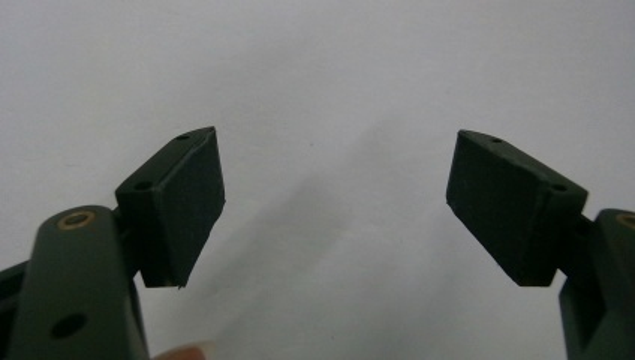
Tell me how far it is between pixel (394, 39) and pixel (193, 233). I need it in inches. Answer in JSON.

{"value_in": 5.3}

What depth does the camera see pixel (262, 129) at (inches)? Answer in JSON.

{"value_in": 5.7}

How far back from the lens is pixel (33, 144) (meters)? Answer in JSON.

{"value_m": 0.142}

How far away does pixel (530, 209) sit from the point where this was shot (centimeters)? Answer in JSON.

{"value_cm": 7.4}

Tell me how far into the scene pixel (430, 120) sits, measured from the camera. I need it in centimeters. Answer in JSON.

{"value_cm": 14.9}

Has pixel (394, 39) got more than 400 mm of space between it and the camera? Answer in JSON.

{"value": false}

